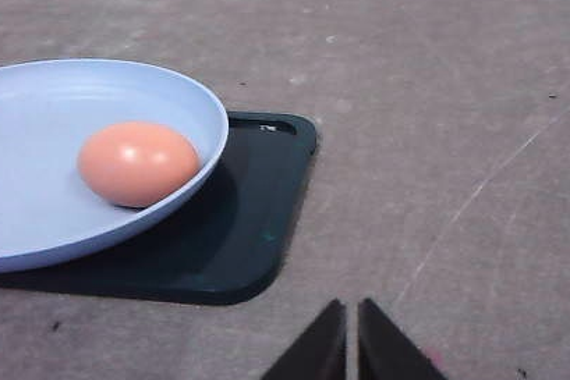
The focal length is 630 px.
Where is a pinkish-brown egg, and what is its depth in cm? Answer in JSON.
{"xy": [134, 164], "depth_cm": 30.3}
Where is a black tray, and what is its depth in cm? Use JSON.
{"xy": [218, 251], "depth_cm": 30.4}
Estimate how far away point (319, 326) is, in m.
0.11
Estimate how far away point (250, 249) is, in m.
0.30
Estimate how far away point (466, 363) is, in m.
0.26
